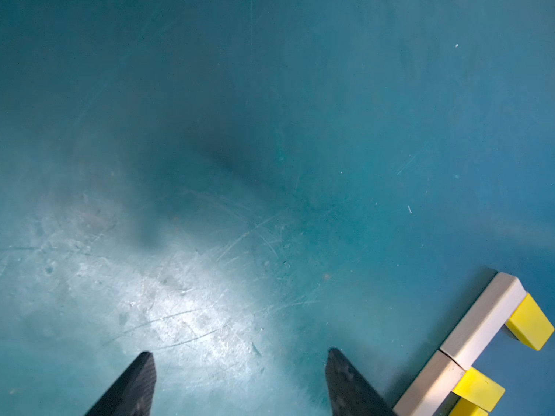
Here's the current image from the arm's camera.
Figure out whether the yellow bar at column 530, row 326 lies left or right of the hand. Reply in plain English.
Compared with the jaws, the yellow bar at column 530, row 326 is off to the right.
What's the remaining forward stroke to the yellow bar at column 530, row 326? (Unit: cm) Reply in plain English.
Along the gripper's pointing direction, the yellow bar at column 530, row 326 lies ahead of the fingertips by 10.0 cm.
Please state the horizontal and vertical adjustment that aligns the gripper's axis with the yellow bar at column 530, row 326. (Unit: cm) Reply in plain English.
The sideways and vertical offset from the gripper's axis to the yellow bar at column 530, row 326 is 28.3 cm right and 12.6 cm down.
